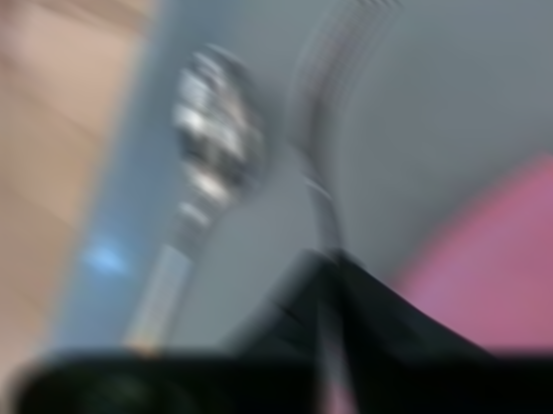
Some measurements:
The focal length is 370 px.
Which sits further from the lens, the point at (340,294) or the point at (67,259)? point at (67,259)
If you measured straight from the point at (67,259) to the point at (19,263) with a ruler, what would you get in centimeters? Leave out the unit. 4.0
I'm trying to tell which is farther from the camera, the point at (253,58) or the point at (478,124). point at (253,58)
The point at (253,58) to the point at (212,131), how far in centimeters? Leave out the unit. 3.7
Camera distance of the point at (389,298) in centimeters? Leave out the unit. 7.4
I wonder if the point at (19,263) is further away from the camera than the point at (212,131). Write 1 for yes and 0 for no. 1
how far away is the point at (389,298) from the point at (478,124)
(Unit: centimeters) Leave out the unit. 7.1
